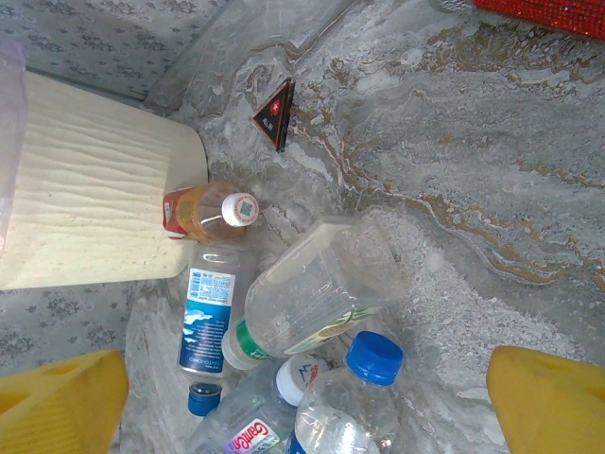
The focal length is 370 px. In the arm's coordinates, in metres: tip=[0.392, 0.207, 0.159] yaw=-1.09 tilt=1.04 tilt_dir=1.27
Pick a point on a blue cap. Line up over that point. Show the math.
Blue cap: pixel (374, 358)
Where the gripper would land: (525, 334)
Gap right in the picture ≈ -0.066 m
Gap up in the picture ≈ -0.013 m
Picture right, in the arm's axes = (cos(yaw), sin(yaw)) = (cos(-1.09), sin(-1.09)) = (0.462, -0.887)
Picture up, in the arm's axes = (-sin(yaw), cos(yaw)) = (0.887, 0.462)
Move = gap right · picture right + gap up · picture up = -0.066 · (0.462, -0.887) + (-0.013) · (0.887, 0.462) = (-0.042, 0.053) m
New position = tip + move = (0.392, 0.207) + (-0.042, 0.053) = (0.350, 0.260) m
Length of the move = √((-0.042)² + 0.053²) = 0.068 m
Already lined up (within 0.02 m)? 0.068 ≥ 0.02, so no
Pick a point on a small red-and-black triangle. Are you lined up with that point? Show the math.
Small red-and-black triangle: pixel (271, 118)
Where the gripper would land: (525, 334)
Gap right in the picture ≈ -0.191 m
Gap up in the picture ≈ 0.192 m
Picture right, in the arm's axes = (cos(yaw), sin(yaw)) = (cos(-1.09), sin(-1.09)) = (0.462, -0.887)
Picture up, in the arm's axes = (-sin(yaw), cos(yaw)) = (0.887, 0.462)
Move = gap right · picture right + gap up · picture up = -0.191 · (0.462, -0.887) + 0.192 · (0.887, 0.462) = (0.082, 0.258) m
New position = tip + move = (0.392, 0.207) + (0.082, 0.258) = (0.474, 0.465) m
Length of the move = √(0.082² + 0.258²) = 0.271 m
Lined up (within 0.02 m)? 0.271 ≥ 0.02, so no
